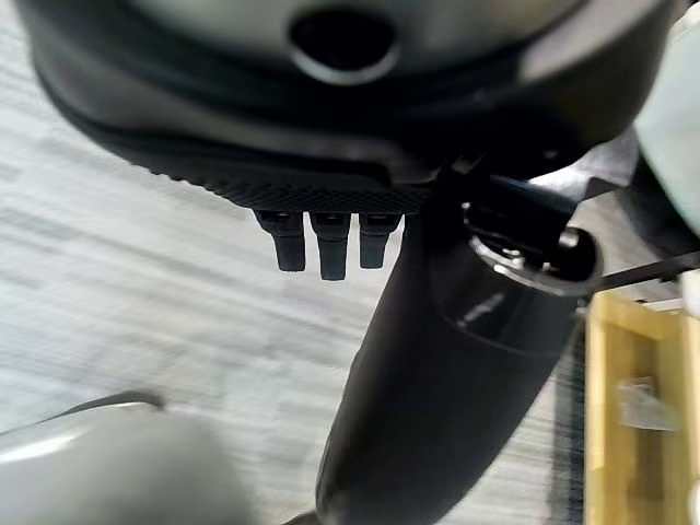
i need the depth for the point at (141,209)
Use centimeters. It's about 55.1 cm away.
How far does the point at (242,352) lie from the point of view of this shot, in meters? Approximately 0.569 m.
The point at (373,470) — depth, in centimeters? It's about 7.5 cm away.
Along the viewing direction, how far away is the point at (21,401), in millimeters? The point at (21,401) sits about 447 mm away.
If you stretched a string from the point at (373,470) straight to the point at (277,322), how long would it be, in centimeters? ~55.1 cm
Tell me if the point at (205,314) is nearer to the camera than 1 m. Yes.
